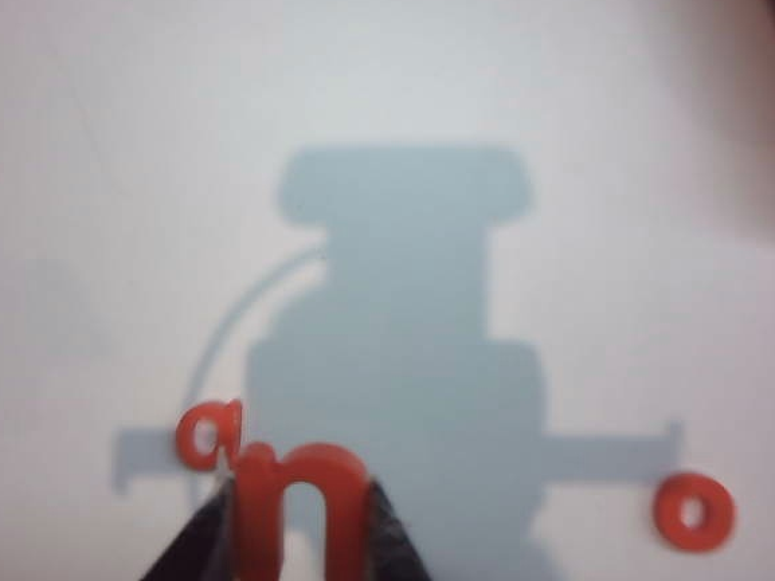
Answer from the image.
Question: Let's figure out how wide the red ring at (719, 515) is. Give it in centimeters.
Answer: 2.5

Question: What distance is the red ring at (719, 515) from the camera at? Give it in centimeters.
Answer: 19.6

